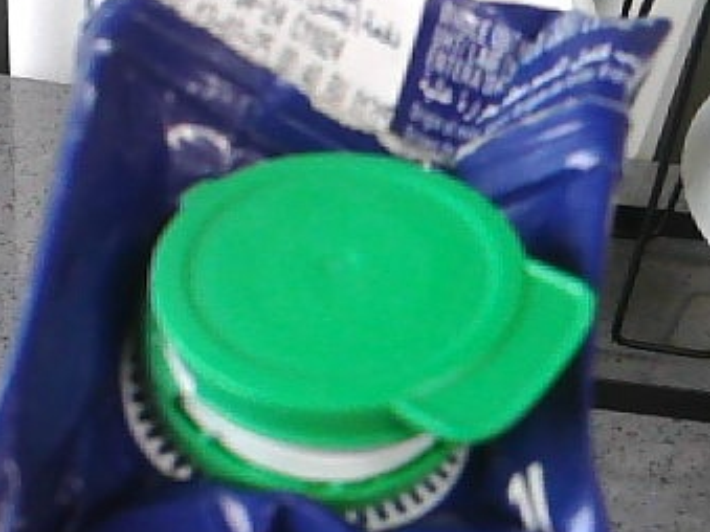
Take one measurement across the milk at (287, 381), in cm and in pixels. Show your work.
Real span ≈ 4.1 cm
Edge pixels: (10, 365), (589, 400)
Span in the image = √((589 - 10)² + (400 - 365)²) = 580 px
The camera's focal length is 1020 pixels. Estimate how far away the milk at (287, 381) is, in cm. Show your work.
Depth = focal length × real span / span in the image = 1020 × 4.1 / 580 = 7.2 cm
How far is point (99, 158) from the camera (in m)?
0.077
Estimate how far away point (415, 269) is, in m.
0.075
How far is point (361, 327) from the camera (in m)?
0.072
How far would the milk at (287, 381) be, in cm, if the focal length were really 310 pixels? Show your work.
Depth = focal length × real span / span in the image = 310 × 4.1 / 580 = 2.2 cm
